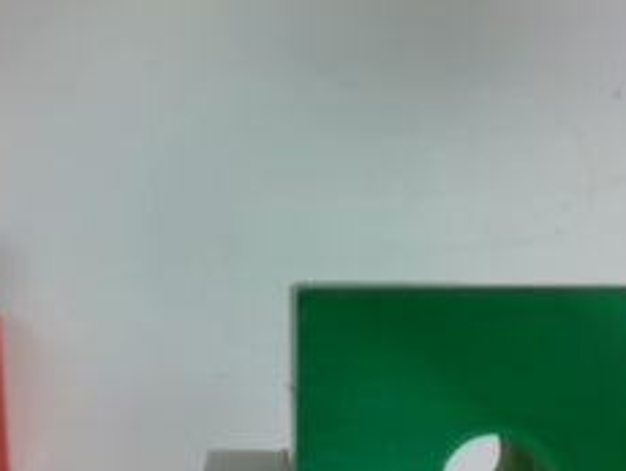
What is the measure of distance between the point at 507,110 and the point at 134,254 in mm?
129

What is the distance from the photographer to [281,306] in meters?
0.270

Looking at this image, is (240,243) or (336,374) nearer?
(336,374)

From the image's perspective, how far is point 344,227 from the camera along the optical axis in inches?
10.65

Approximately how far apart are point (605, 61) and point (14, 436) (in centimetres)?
22.4

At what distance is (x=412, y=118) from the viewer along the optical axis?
271 millimetres

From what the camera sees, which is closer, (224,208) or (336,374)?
(336,374)

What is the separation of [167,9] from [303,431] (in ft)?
0.629

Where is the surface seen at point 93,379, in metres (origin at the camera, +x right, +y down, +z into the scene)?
(-0.071, 0.047, 0.267)

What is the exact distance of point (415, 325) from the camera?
0.110 metres

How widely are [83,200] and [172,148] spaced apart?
1.32 inches

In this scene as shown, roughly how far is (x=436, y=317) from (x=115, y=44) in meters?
0.190

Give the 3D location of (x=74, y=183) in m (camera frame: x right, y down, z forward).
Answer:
(-0.077, -0.017, 0.267)

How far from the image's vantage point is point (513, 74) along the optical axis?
273 mm

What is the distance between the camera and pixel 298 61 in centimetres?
27.0

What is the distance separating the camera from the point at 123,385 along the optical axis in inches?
10.54

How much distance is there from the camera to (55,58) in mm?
266

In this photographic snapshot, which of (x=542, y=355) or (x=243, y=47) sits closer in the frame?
(x=542, y=355)

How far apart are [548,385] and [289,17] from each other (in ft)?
0.610

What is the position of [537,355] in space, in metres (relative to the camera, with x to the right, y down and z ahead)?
(0.029, 0.016, 0.111)

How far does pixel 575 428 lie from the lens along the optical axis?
111 millimetres
